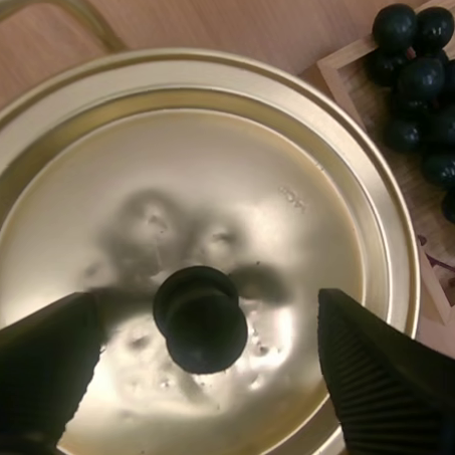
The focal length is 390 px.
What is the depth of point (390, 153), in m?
0.216
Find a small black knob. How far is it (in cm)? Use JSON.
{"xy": [200, 319], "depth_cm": 10.6}
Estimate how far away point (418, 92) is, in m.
0.182
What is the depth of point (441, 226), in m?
0.231
